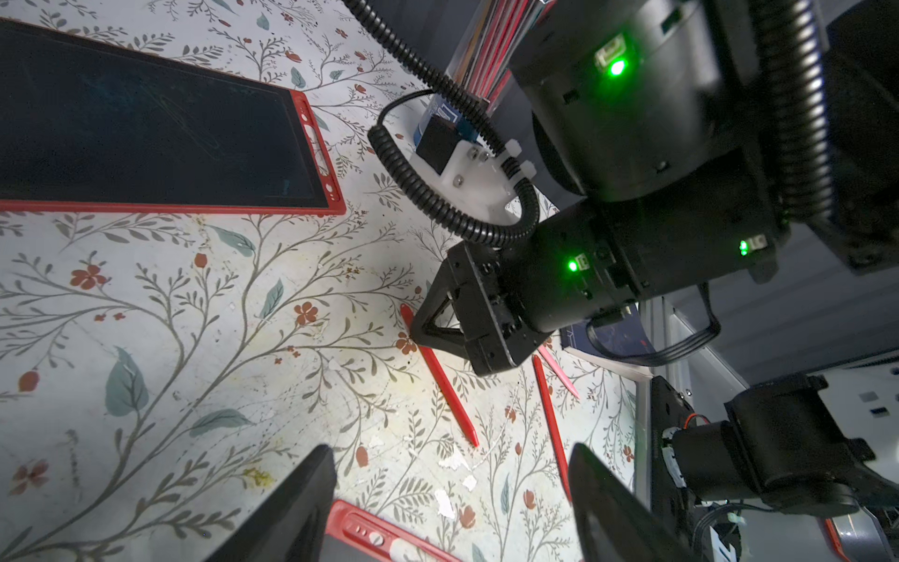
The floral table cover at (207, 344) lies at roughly 18 centimetres from the camera.
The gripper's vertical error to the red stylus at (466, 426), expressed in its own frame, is 11 centimetres down.
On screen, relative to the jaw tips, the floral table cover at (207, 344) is higher.
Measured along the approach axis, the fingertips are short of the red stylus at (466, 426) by 10 centimetres.
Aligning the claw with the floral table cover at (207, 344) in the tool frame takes 14 centimetres left and 2 centimetres down.
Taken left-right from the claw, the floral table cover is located 14 centimetres left.
